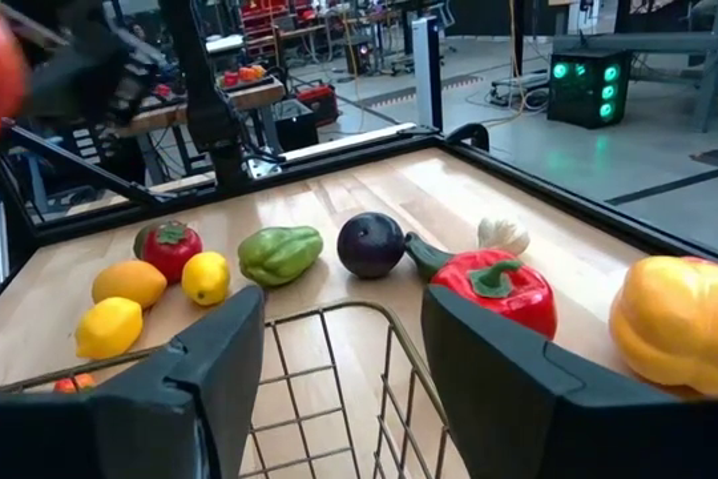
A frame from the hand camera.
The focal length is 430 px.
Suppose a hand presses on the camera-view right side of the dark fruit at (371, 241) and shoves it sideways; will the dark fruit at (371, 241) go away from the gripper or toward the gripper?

Toward the gripper

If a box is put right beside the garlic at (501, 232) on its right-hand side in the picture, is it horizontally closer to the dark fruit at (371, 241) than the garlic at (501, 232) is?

No

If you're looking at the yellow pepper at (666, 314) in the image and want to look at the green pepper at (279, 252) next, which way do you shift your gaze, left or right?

Left

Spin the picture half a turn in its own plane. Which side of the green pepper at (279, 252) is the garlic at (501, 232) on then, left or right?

Left

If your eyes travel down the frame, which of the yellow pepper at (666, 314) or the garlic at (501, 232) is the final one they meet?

The yellow pepper

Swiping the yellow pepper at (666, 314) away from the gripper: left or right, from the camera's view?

Right

